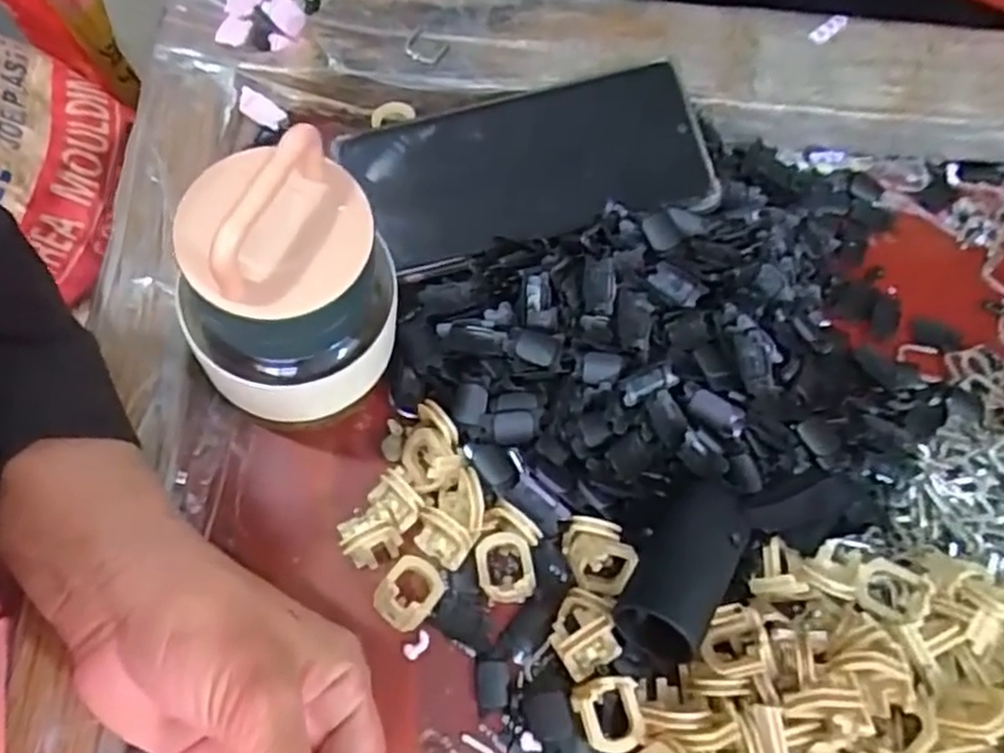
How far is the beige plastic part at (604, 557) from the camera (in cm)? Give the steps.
Edges: (601, 519), (602, 596)
True size ≈ 3.0 cm
Size in the image = √((602 − 601)² + (596 − 519)²) = 77 px
Focal length ≈ 750 px
Distance from the camera = focal length × true size ÷ size in the image = 750 × 3.0 ÷ 77 = 29.2 cm
